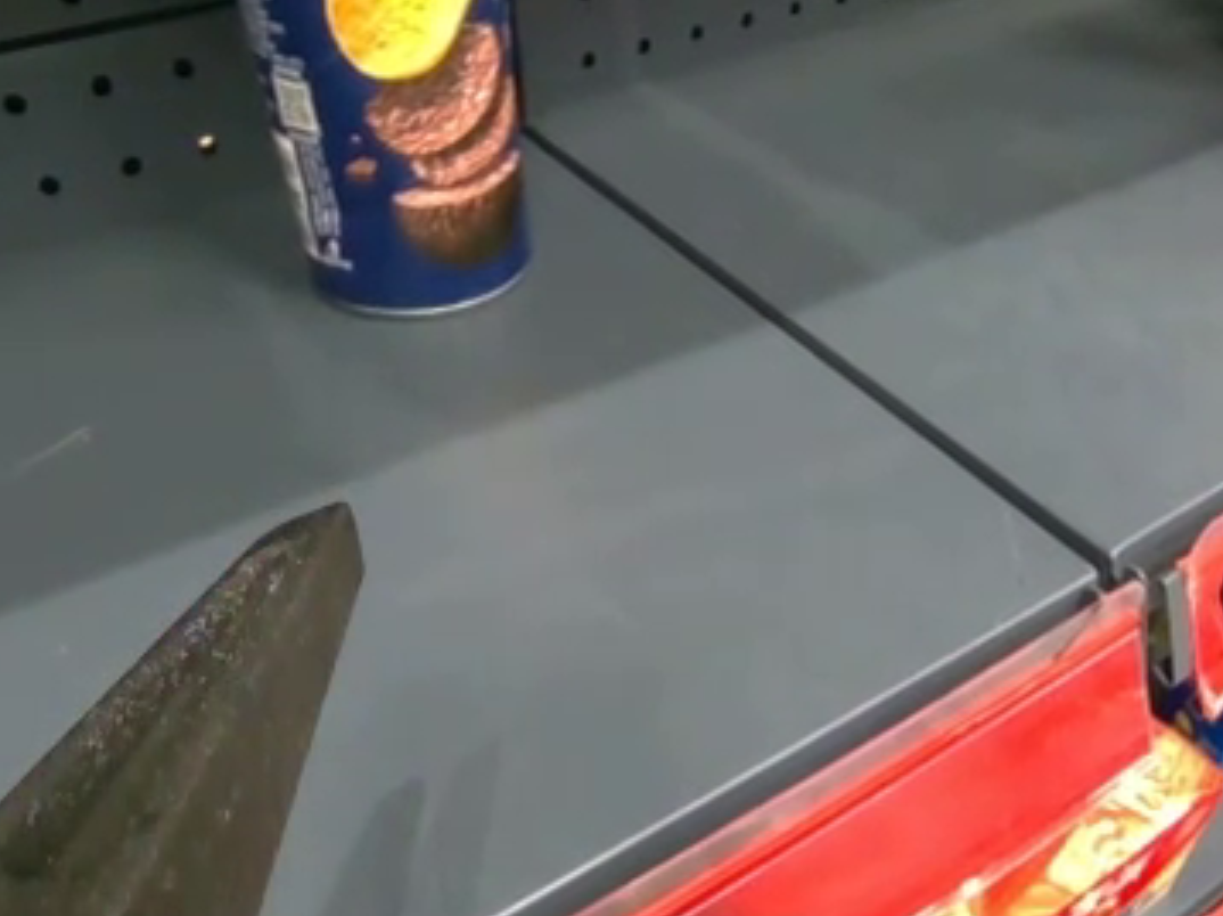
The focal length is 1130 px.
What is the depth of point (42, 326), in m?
0.297
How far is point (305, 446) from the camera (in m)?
0.270
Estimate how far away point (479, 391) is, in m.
0.285
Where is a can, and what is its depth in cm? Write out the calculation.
Location: (380, 59)
Edge pixels: (281, 156), (517, 140)
Apparent size = sqrt((517 - 281)**2 + (156 - 140)**2) = 237 px
Actual size ~ 6.2 cm
Distance from the camera = focal length * actual size / apparent size = 1130 * 6.2 / 237 = 29.6 cm
